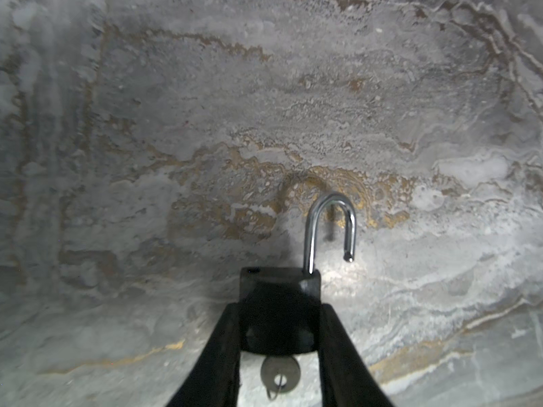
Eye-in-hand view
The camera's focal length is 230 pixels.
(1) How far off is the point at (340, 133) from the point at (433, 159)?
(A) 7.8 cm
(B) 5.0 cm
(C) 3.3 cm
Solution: B
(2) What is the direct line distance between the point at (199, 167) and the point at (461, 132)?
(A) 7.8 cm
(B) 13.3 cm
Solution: B
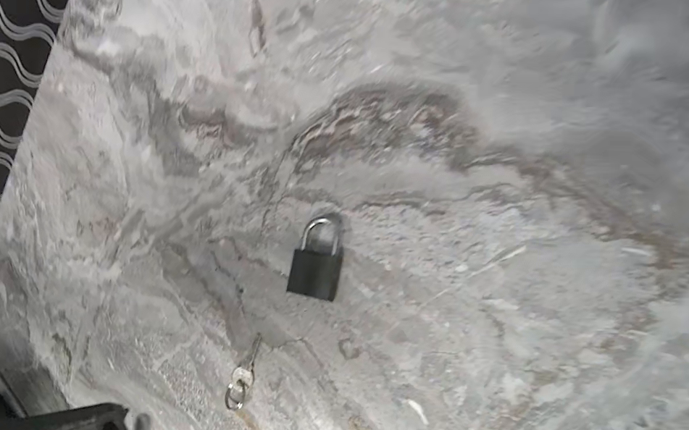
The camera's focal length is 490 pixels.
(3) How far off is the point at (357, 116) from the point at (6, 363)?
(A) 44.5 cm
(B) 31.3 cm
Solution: A
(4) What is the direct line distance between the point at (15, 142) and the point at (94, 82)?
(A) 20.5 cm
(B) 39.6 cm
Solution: A
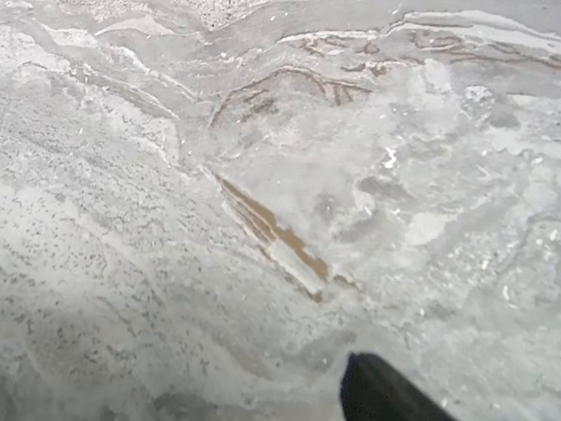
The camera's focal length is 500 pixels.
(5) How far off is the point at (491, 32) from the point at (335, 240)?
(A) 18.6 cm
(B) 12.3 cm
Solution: B
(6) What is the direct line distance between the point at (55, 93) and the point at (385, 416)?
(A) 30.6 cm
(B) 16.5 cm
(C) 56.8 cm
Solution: B
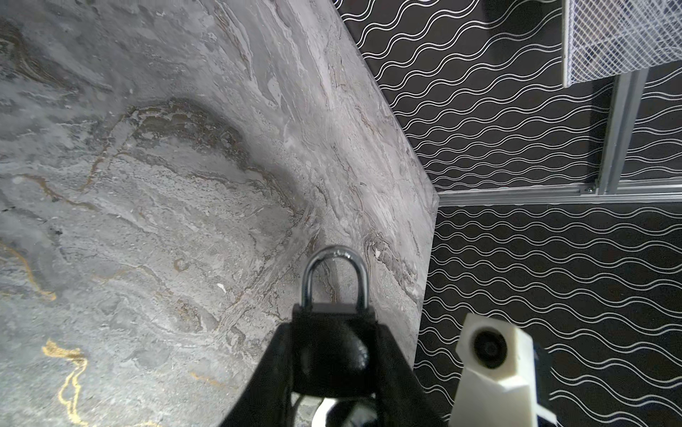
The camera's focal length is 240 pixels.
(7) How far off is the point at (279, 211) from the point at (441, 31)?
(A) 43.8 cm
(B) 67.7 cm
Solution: A
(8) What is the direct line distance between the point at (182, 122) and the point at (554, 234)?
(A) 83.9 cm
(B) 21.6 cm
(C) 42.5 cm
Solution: A
